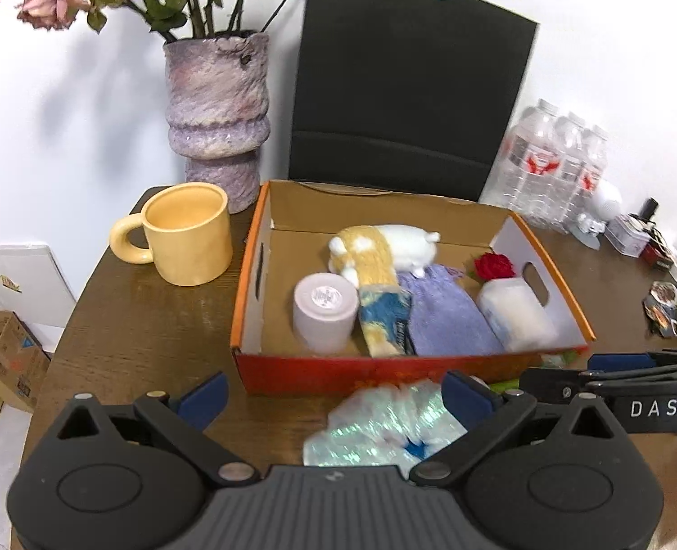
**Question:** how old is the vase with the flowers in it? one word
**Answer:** Unknown

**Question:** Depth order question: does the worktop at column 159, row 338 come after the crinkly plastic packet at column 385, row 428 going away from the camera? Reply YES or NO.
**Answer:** YES

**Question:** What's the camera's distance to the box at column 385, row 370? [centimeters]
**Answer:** Depth: 23.2 centimeters.

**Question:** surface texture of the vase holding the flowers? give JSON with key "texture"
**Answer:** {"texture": "rough"}

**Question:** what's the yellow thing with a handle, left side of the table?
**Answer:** It's a mug.

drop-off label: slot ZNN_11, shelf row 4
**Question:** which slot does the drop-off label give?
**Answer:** The label gives slot ZNN_11.

